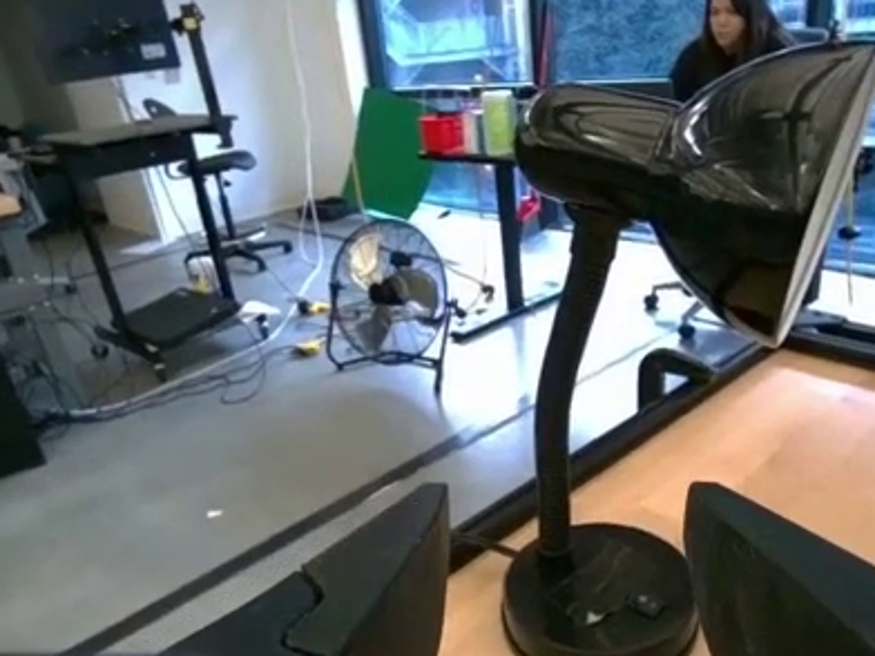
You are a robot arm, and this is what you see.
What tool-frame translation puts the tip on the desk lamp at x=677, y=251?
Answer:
74 millimetres right, 4 millimetres up and 244 millimetres forward
